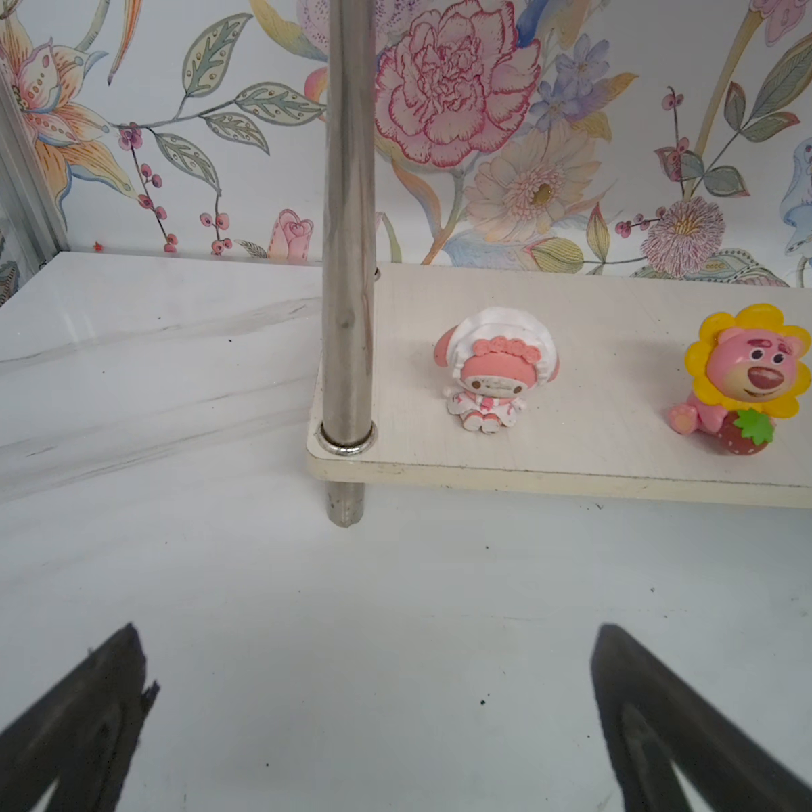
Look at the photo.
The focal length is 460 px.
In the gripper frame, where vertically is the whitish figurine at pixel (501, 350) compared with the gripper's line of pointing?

Up by 11 mm.

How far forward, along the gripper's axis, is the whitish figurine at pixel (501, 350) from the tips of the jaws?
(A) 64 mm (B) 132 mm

(B) 132 mm

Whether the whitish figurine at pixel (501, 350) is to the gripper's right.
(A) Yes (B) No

(A) Yes

